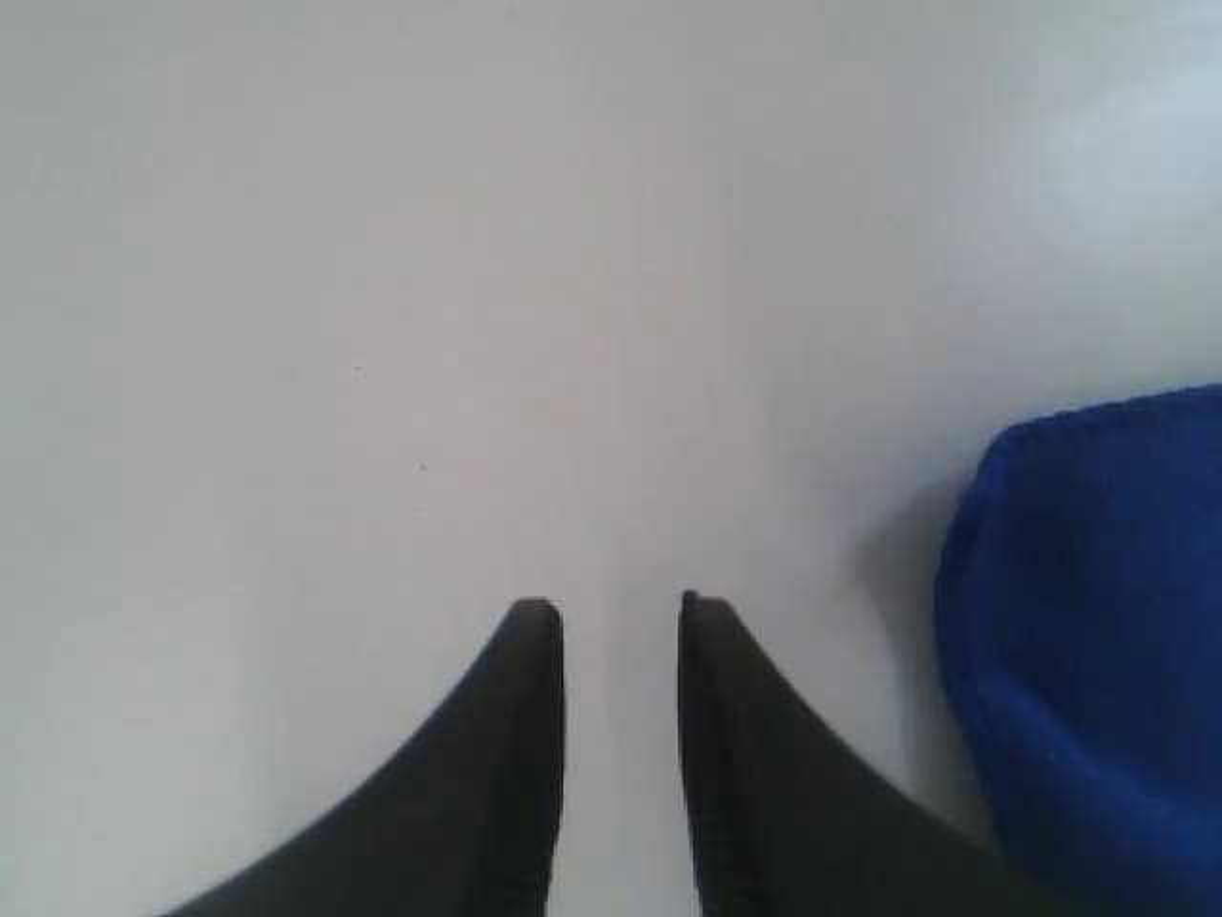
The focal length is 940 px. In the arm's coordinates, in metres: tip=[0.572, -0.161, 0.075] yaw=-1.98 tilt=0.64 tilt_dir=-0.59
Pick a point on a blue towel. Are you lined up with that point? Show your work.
Blue towel: pixel (1079, 577)
Where the gripper would land if lowered straight down: (576, 669)
Gap right in the picture ≈ 0.095 m
Gap up in the picture ≈ 0.017 m
Picture right, in the arm's axes = (cos(yaw), sin(yaw)) = (cos(-1.98), sin(-1.98)) = (-0.398, -0.917)
Picture up, in the arm's axes = (-sin(yaw), cos(yaw)) = (0.917, -0.398)
Move = gap right * picture right + gap up * picture up = 0.095 * (-0.398, -0.917) + 0.017 * (0.917, -0.398) = (-0.022, -0.094) m
Goal = tip + move = (0.572, -0.161) + (-0.022, -0.094) = (0.550, -0.255) m
Distance to move = sqrt((-0.022)^2 + (-0.094)^2) = 0.097 m
Lined up (within 0.02 m)? 0.097 >= 0.02, so no
